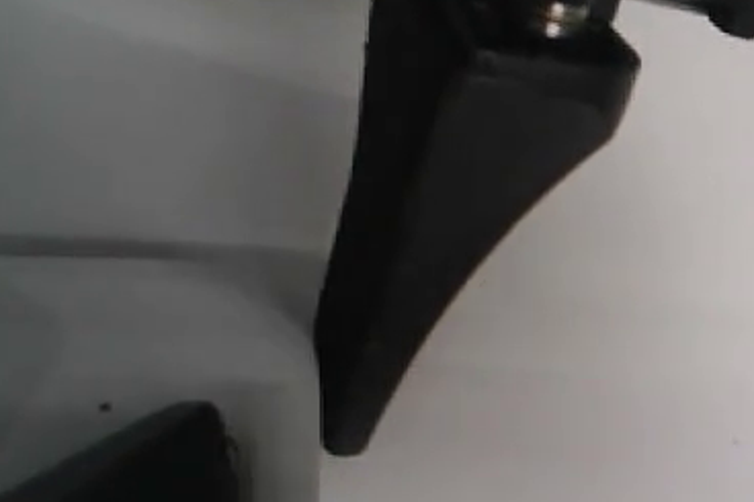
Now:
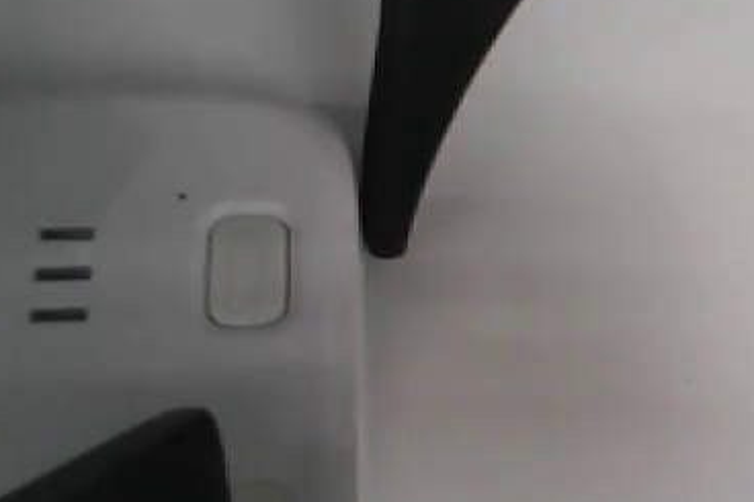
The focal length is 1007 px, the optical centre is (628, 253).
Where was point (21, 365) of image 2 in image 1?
out of view
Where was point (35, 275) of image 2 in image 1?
out of view
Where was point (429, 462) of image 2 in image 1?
out of view
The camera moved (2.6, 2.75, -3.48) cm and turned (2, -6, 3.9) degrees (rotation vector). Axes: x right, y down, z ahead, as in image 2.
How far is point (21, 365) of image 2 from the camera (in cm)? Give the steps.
Match in image 1: out of view, so can't triangulate
Depth ≈ 14.3 cm
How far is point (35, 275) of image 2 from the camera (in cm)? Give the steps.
Match in image 1: out of view, so can't triangulate
Depth ≈ 14.8 cm
